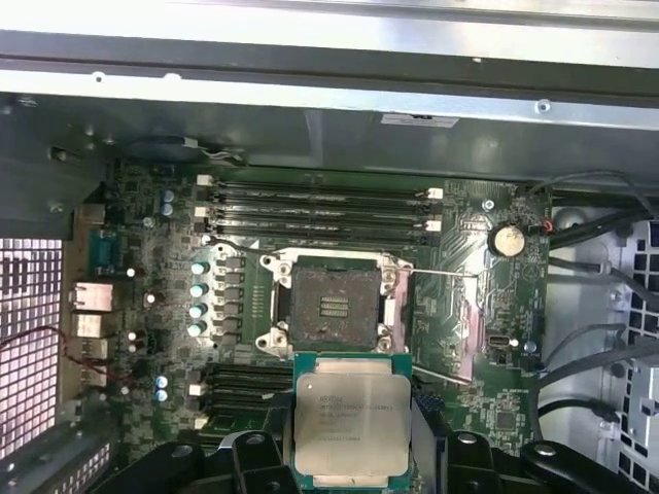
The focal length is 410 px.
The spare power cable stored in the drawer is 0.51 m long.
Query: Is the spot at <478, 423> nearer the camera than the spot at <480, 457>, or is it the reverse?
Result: The spot at <480, 457>, it seems.
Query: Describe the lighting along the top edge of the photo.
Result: Bright and washed out
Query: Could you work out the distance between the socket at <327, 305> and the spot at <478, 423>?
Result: About 13.3 cm.
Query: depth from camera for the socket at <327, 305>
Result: 27.5 cm from the camera.
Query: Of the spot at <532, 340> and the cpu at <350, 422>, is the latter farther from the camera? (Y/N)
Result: N
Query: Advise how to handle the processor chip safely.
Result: Hold it by its edges and avoid touching the contacts on its underside.
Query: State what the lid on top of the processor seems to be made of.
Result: Silvery metal
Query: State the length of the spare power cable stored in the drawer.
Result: The spare power cable is 0.51 m long.
